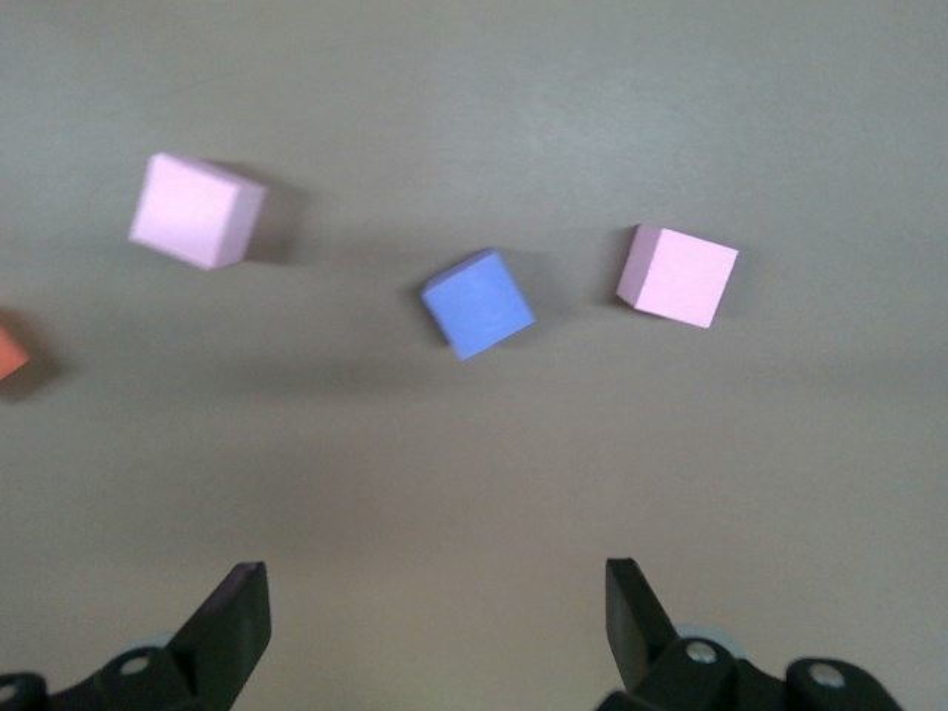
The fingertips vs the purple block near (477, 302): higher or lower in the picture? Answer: lower
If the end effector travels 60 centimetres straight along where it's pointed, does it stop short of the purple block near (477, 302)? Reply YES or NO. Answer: NO
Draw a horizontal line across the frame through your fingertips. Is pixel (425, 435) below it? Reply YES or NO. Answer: NO
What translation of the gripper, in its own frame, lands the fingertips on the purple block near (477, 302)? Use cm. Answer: right 1.4 centimetres, then up 7.0 centimetres, then forward 26.0 centimetres
